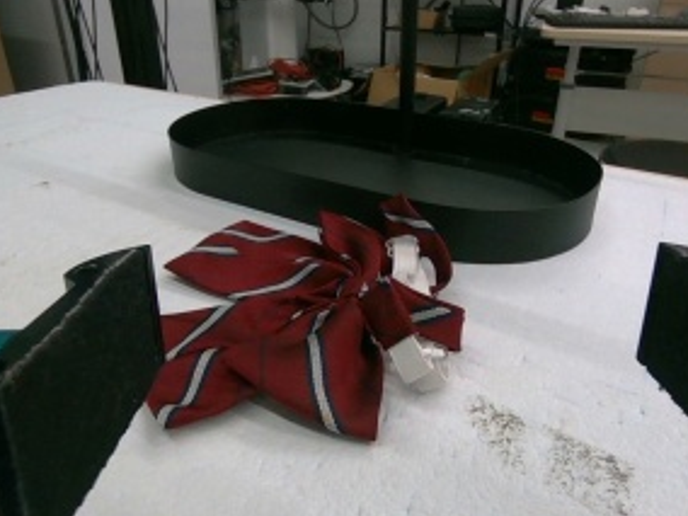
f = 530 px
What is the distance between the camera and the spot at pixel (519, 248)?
26.0 cm
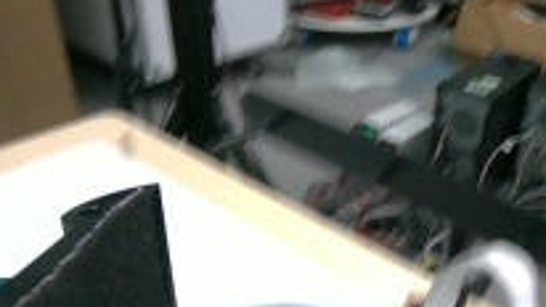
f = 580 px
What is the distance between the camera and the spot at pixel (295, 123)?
26.7 cm
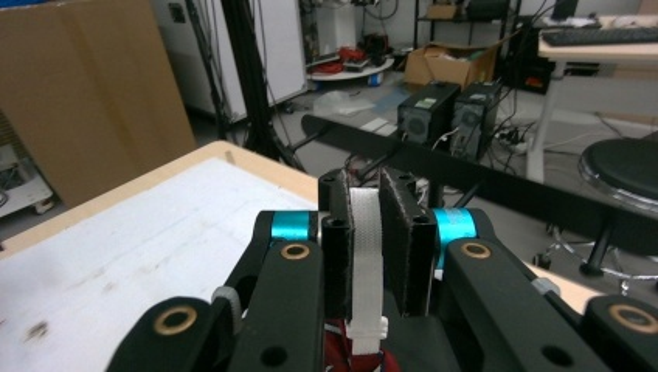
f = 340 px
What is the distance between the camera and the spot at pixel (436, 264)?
8.1 cm
